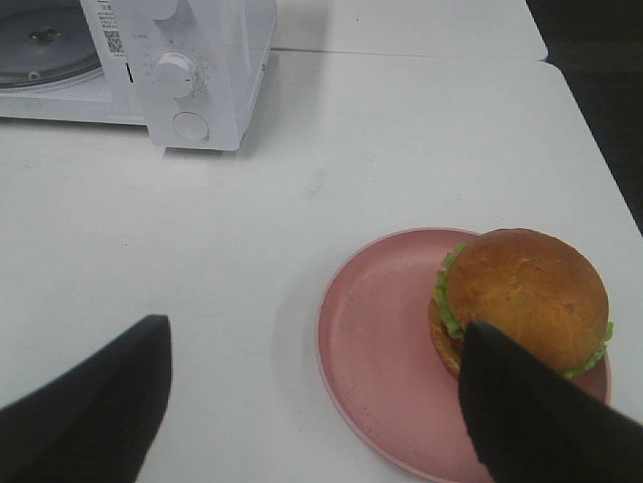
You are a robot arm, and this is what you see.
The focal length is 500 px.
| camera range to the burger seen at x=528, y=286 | 28.7 centimetres. |
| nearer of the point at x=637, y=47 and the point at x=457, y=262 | The point at x=457, y=262. |
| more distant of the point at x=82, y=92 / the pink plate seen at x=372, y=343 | The point at x=82, y=92. |
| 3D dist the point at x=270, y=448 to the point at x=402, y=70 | 49.0 centimetres. |
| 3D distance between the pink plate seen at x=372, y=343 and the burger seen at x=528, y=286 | 13.6 centimetres. |
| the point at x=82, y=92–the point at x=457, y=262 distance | 40.0 centimetres. |
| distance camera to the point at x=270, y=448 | 34.6 centimetres. |
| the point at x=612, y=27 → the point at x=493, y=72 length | 214.6 centimetres. |
